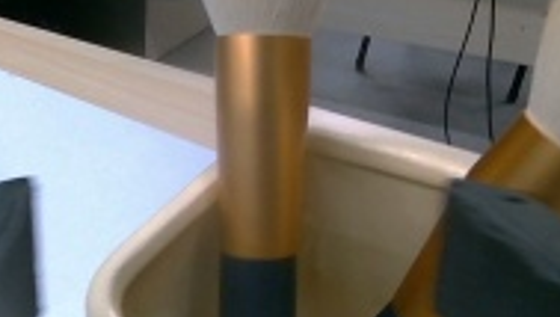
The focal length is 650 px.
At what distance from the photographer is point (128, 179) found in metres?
0.32

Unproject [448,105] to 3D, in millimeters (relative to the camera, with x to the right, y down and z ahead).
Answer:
(409, -131, 1689)

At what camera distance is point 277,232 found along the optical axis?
0.441 ft

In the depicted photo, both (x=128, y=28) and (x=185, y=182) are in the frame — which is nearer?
(x=185, y=182)

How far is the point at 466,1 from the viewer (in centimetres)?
135.4

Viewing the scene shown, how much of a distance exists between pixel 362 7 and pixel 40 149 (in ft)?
3.96

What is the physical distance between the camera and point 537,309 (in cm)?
7.5

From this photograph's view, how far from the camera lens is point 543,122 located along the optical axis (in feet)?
0.36

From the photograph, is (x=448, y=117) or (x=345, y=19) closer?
(x=345, y=19)

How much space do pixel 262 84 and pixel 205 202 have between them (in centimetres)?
2.9

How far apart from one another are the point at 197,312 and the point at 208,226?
0.84 inches

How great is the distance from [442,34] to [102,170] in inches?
46.95

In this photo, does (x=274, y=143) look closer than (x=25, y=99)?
Yes

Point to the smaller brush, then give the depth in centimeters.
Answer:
(265,122), 12.9 centimeters

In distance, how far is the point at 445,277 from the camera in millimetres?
95

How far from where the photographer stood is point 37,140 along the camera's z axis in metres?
0.35

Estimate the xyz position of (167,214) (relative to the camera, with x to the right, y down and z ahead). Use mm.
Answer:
(-24, 12, 132)

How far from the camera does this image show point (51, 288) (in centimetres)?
25.8
